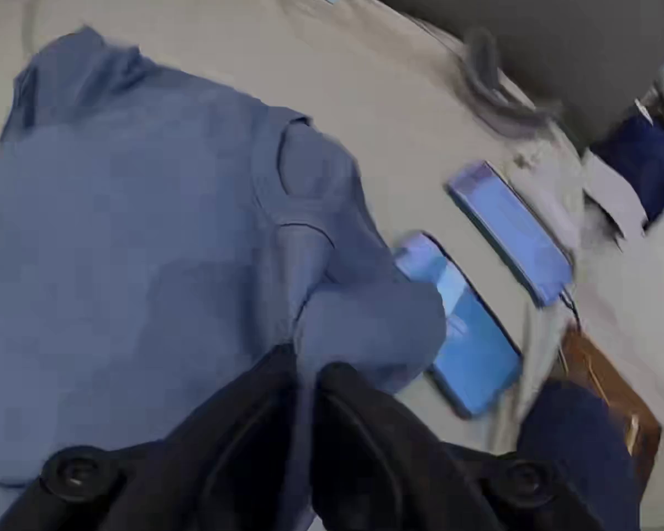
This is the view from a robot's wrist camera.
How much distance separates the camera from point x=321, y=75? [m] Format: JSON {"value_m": 0.305}
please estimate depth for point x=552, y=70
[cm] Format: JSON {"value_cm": 37.0}
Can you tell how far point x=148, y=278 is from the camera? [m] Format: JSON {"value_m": 0.177}
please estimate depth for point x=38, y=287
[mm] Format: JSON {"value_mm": 156}
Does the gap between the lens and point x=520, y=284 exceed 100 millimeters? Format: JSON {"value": true}
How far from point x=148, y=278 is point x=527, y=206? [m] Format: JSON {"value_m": 0.364}
